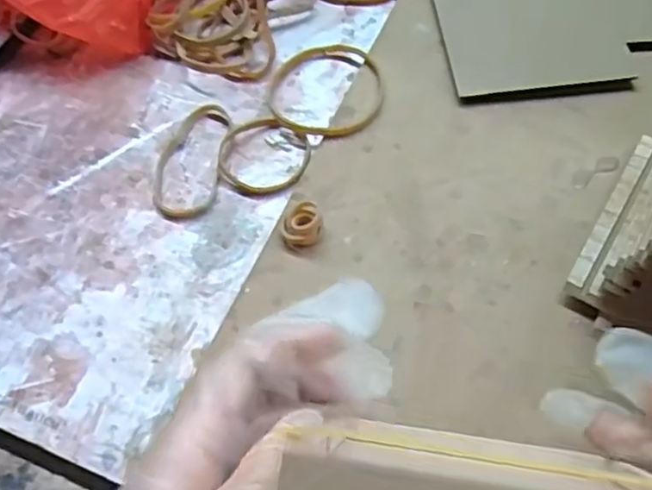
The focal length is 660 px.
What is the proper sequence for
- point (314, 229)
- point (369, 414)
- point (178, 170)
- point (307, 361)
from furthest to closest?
point (178, 170) → point (314, 229) → point (369, 414) → point (307, 361)

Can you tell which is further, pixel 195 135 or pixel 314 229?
pixel 195 135

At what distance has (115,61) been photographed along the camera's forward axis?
41.7cm

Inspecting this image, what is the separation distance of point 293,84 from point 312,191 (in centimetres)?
8.0

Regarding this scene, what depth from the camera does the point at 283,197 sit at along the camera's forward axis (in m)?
0.357

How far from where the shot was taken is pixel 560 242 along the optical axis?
0.338m

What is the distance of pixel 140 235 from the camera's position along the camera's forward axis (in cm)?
35.1

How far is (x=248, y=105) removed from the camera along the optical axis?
1.280 ft

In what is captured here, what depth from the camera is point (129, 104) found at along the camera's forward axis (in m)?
0.391

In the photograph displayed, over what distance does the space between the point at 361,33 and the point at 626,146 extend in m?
0.171

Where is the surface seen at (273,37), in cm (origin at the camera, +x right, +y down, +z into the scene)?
(-3.2, -12.8, 41.0)

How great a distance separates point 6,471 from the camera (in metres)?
0.309

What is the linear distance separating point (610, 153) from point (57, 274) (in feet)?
0.992

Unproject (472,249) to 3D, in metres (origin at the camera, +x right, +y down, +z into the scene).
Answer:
(0.075, 0.002, 0.337)

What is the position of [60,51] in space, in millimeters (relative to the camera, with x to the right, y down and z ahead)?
(-167, -122, 422)

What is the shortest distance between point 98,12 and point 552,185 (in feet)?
0.905

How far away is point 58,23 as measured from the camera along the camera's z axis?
38.5 centimetres

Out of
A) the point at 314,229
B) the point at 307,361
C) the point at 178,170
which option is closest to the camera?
the point at 307,361

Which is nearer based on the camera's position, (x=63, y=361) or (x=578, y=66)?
(x=63, y=361)

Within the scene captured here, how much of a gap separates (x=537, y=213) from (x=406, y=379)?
0.116 meters

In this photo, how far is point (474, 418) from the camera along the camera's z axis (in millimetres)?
296

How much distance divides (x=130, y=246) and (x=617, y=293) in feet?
0.788

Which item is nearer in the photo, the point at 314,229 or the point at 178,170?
the point at 314,229
